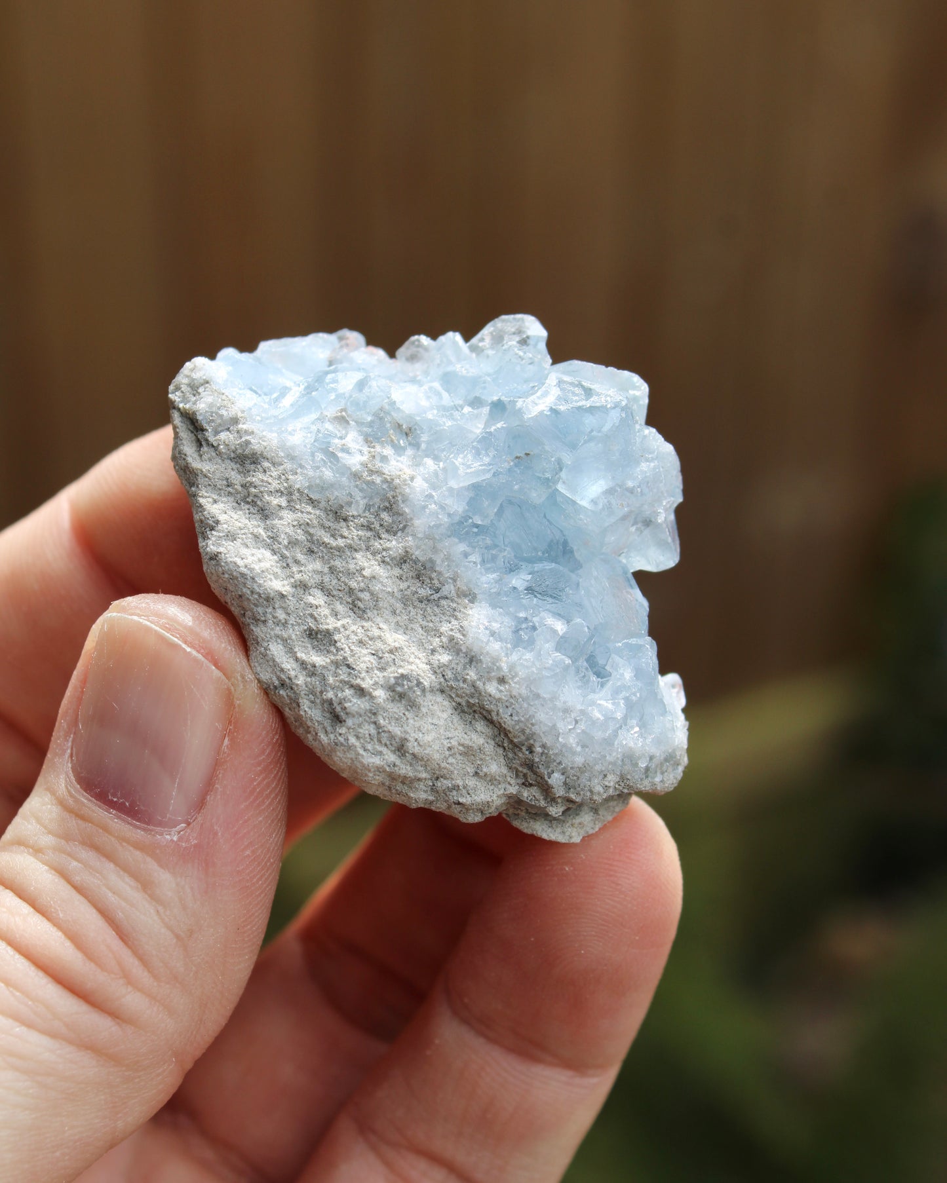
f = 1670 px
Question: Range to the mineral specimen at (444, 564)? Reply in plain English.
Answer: 4.6 inches, roughly.

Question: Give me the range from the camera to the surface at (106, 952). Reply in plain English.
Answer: It's about 4.4 inches away.

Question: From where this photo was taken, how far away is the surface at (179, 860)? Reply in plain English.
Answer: 4.5 inches or so.

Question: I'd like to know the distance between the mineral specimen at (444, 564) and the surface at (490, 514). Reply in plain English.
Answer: Estimated: 0.2 inches.

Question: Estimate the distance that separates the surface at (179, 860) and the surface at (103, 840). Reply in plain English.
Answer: Approximately 0.2 inches.

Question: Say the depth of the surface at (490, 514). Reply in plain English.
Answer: Roughly 4.7 inches from the viewpoint.

